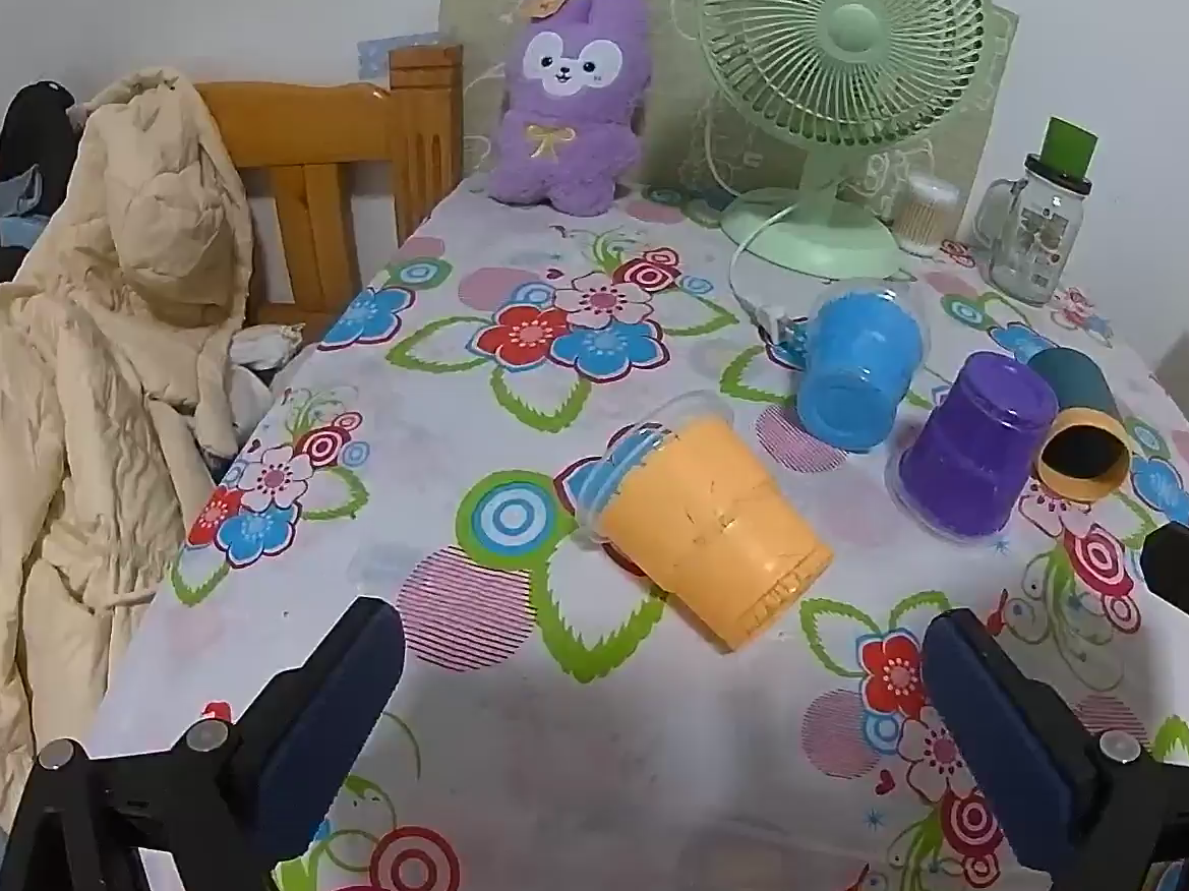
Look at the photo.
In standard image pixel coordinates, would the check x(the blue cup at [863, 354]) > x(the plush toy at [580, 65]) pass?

Yes.

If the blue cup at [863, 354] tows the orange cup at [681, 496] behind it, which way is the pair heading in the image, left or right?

Right.

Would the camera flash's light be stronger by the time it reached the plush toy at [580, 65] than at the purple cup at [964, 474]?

No.

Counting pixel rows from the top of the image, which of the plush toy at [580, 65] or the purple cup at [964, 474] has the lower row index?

The plush toy.

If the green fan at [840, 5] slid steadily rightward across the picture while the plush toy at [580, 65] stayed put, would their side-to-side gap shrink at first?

No.

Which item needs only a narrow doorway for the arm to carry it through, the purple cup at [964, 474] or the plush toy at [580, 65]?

The purple cup.

